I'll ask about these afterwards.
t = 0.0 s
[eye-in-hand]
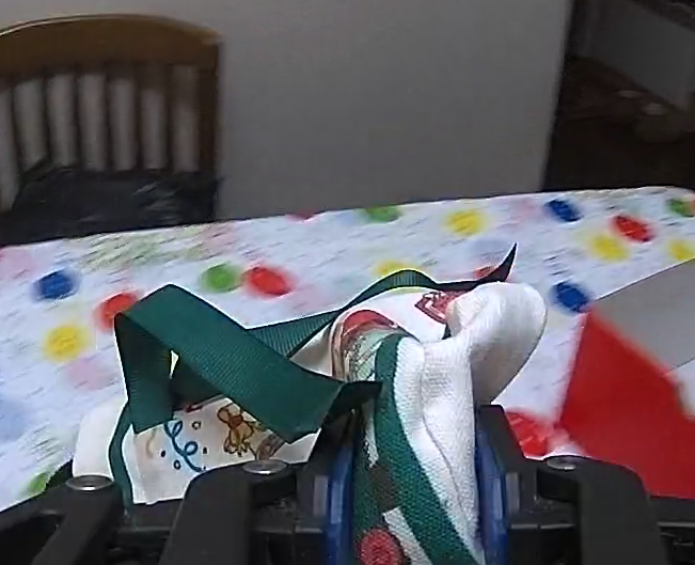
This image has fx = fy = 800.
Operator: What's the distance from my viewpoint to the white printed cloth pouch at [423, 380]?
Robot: 13.2 centimeters
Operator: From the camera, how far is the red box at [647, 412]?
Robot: 45.6 centimeters
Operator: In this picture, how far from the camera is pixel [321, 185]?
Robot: 153.0 centimeters
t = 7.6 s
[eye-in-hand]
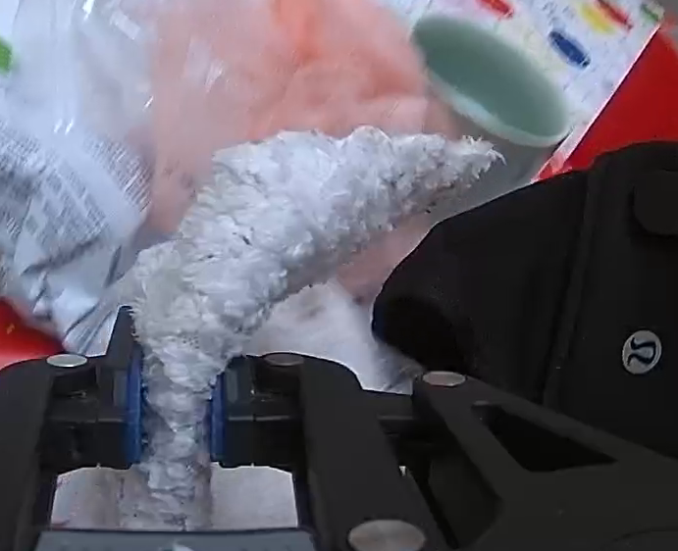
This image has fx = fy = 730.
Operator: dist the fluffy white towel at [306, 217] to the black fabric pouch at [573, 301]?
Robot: 11.9 centimeters
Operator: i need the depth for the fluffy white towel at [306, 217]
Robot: 12.3 centimeters
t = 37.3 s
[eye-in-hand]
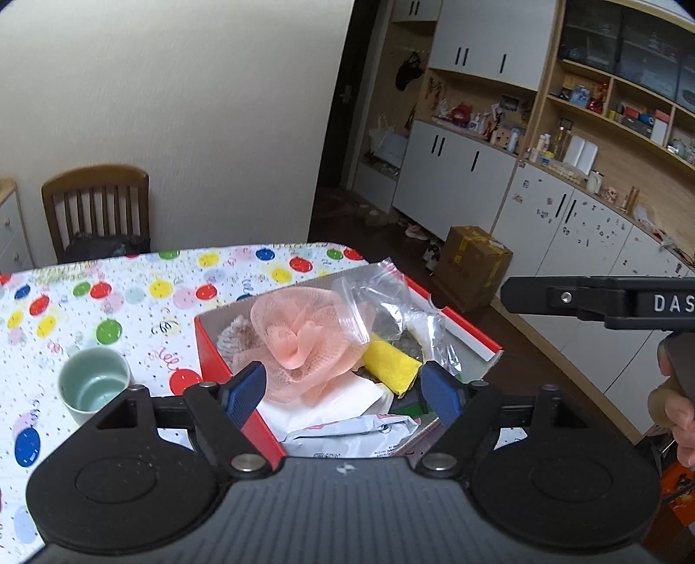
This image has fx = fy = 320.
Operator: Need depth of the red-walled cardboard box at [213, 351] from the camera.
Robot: 27.1 centimeters
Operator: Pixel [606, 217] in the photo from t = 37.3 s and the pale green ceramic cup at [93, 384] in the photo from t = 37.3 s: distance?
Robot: 200.8 centimeters
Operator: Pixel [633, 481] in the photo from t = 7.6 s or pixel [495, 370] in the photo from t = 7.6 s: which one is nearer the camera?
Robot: pixel [633, 481] in the photo from t = 7.6 s
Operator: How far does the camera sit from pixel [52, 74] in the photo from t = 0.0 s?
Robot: 122.2 centimeters
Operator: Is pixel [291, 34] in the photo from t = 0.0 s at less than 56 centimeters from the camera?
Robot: nope
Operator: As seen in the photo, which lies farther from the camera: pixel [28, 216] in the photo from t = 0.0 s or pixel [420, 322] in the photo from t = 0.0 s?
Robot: pixel [28, 216] in the photo from t = 0.0 s
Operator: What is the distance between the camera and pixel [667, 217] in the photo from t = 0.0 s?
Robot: 80.5 centimeters
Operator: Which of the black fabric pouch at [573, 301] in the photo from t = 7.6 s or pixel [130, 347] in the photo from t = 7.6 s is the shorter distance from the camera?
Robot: pixel [130, 347] in the photo from t = 7.6 s
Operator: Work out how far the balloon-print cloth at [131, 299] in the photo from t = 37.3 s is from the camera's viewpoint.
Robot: 43.5 centimeters
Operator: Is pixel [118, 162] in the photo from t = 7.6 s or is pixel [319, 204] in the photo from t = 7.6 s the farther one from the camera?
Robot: pixel [118, 162] in the photo from t = 7.6 s
